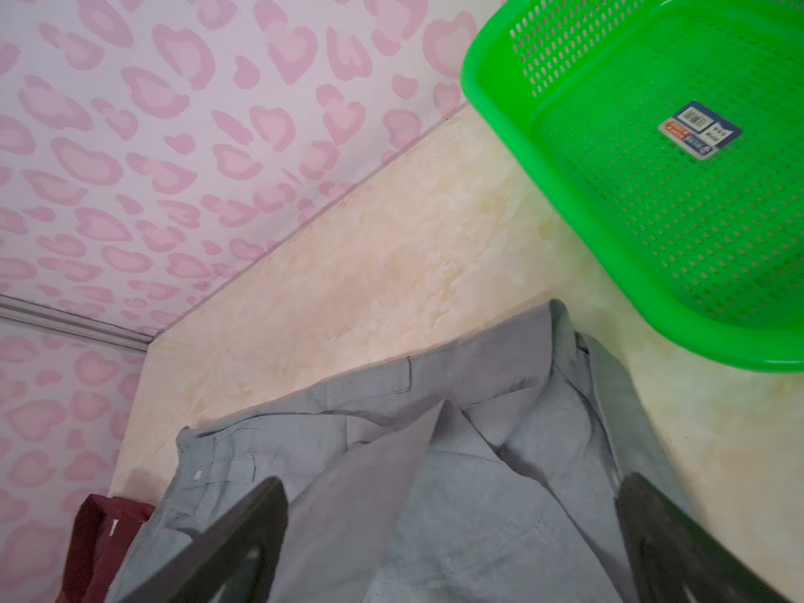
Prompt: tcp to the bright green perforated basket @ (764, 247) along the approach axis, how far
(in inches)
Response: 6.3 in

Prompt: How far must I translate sideways so my jaws align with the bright green perforated basket, in inches?
Response: right 8.7 in

